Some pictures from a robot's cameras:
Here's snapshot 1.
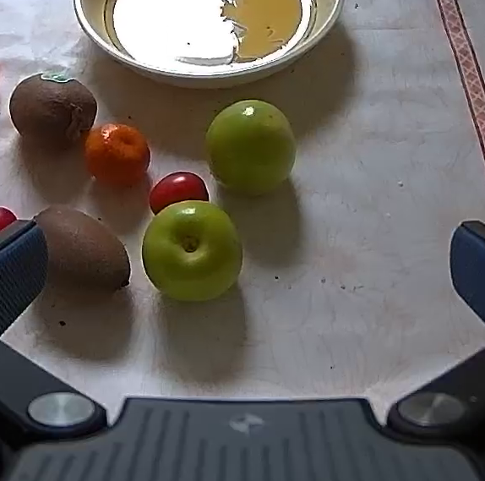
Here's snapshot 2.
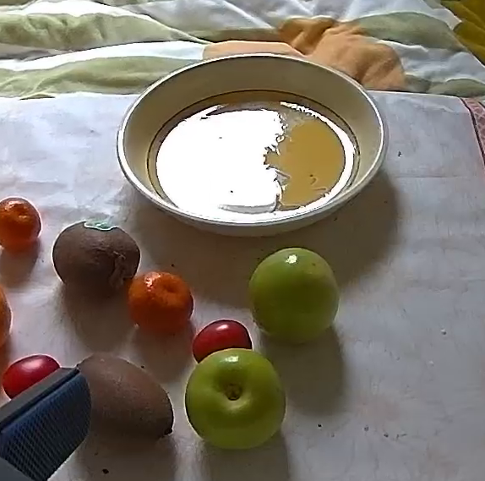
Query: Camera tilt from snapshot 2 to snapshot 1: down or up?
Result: down
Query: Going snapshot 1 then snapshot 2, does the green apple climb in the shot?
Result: no
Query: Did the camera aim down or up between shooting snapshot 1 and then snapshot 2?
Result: up
